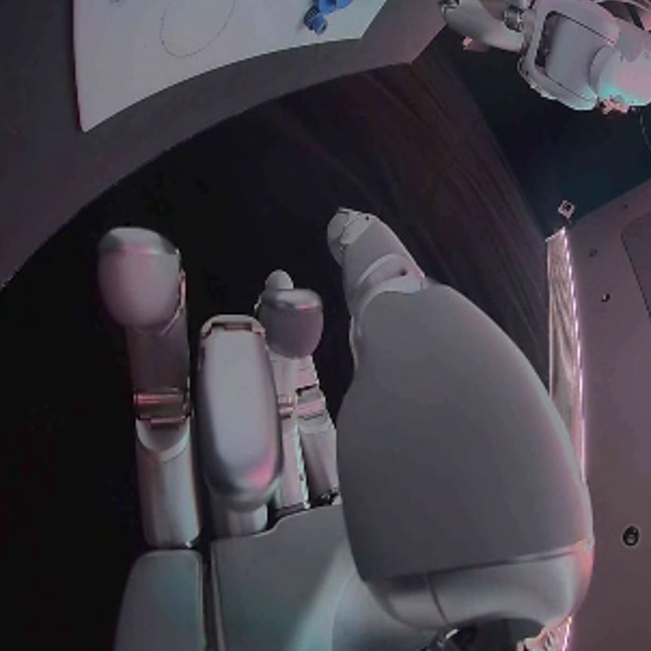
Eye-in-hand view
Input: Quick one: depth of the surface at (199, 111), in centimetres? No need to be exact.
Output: roughly 26 centimetres
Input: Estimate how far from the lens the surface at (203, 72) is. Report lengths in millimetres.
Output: roughly 212 millimetres
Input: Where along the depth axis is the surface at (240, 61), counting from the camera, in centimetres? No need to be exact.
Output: roughly 24 centimetres
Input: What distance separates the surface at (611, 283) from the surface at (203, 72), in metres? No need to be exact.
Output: roughly 2.69 metres
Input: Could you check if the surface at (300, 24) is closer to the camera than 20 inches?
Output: yes
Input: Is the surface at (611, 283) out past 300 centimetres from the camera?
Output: no
